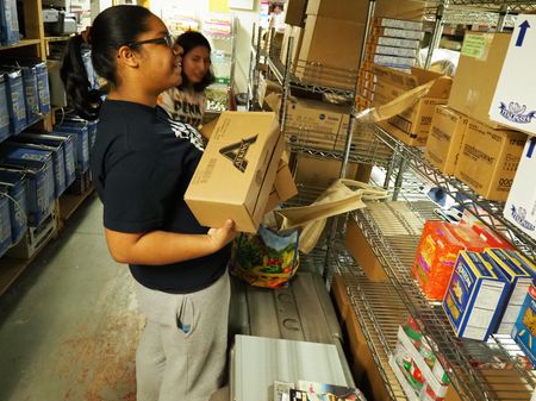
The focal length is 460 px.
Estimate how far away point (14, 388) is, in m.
1.685
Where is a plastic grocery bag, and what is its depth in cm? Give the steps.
Position in the image: (266, 257)
Edge pixels: (229, 267), (298, 250)
Apparent size = sqrt((298 - 229)^2 + (267 - 250)^2) = 71 px
Physical size ≈ 26.6 cm
Depth = focal length * physical size / apparent size = 460 * 26.6 / 71 = 172.3 cm
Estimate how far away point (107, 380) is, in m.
1.762
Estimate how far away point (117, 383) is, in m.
1.752
